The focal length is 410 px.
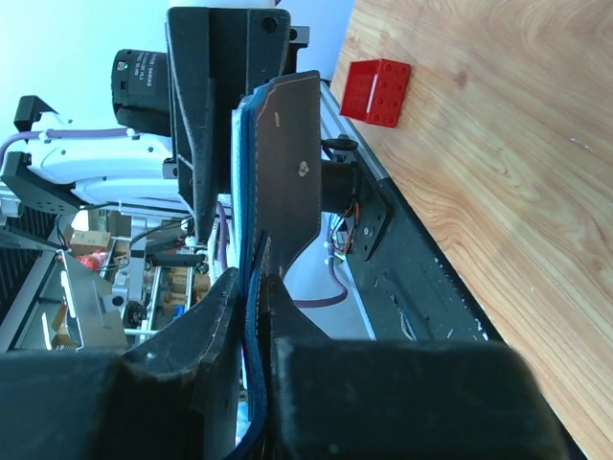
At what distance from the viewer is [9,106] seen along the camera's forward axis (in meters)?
0.665

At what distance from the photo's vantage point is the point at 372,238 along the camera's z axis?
444 millimetres

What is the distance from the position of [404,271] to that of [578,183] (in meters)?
0.177

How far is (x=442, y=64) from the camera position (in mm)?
367

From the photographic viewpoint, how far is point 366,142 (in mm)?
509

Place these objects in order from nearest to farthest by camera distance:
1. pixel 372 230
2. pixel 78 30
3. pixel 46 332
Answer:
pixel 372 230
pixel 78 30
pixel 46 332

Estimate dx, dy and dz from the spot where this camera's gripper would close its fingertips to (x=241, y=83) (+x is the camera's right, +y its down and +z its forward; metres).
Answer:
(-0.012, -0.089, 0.050)

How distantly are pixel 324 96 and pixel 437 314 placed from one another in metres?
0.475

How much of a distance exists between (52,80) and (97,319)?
0.451 m

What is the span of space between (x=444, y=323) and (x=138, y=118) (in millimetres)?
284

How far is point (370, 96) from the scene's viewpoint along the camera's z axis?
437 mm

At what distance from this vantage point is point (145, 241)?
0.829 m

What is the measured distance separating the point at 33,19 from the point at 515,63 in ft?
2.218

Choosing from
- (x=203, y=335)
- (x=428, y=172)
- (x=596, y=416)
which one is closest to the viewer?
(x=203, y=335)

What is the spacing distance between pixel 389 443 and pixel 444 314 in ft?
1.037

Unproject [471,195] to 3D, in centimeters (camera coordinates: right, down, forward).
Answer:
(12.1, -2.5, 31.3)

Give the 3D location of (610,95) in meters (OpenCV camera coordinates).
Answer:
(0.153, -0.068, 0.220)

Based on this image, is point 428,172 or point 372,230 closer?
point 428,172

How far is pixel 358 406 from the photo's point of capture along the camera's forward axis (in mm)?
32

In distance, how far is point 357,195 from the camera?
0.485 m

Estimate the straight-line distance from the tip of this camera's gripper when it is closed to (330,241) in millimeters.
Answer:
424

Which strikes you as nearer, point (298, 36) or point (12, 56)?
point (298, 36)

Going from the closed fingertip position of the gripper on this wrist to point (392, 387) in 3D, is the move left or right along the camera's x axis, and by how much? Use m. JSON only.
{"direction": "right", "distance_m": 0.026}

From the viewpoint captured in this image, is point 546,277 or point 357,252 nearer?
point 546,277

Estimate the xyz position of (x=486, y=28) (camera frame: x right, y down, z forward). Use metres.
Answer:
(0.134, -0.152, 0.319)

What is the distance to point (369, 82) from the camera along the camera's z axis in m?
0.461

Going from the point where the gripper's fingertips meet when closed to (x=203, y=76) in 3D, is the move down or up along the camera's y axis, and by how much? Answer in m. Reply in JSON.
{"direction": "up", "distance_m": 0.091}
